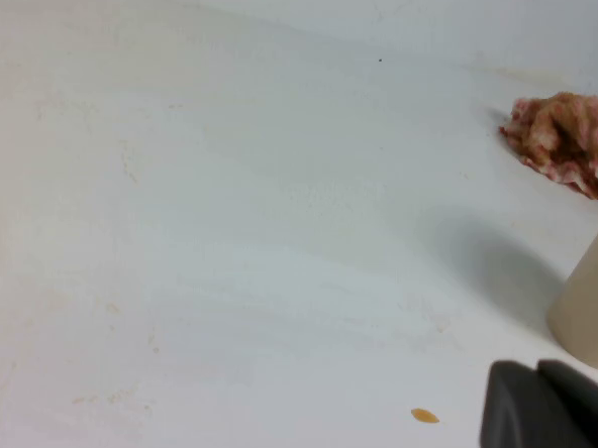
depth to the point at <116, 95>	37.3 cm
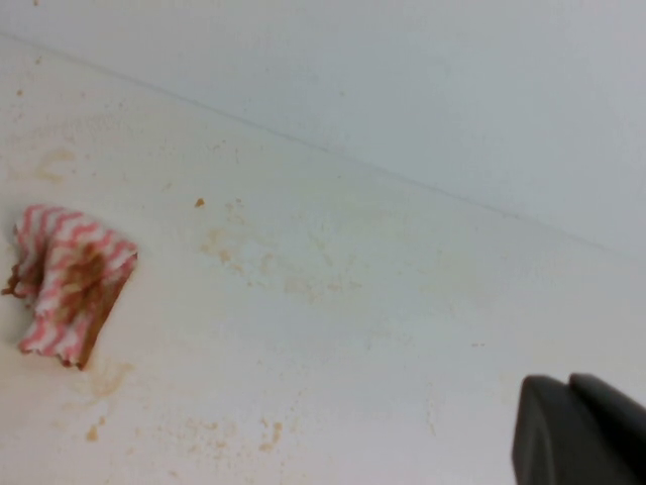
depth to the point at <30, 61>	53.1 cm
